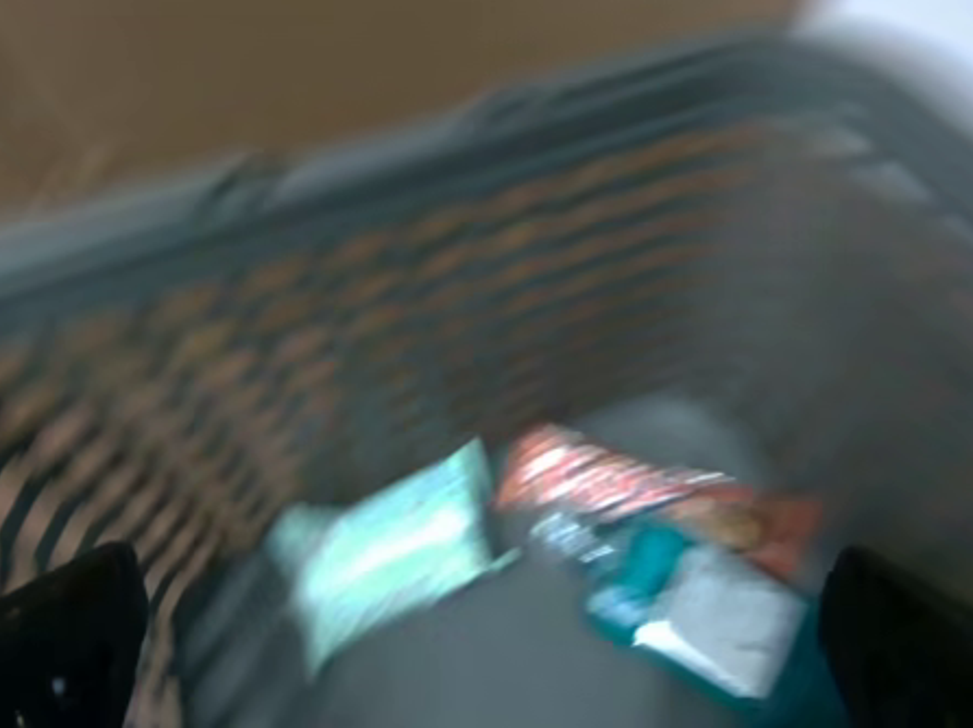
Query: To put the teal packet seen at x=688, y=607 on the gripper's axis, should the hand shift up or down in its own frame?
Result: Down
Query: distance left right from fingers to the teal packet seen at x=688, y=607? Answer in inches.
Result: Right by 4.3 inches
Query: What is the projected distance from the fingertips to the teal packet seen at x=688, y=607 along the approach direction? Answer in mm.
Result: 195 millimetres
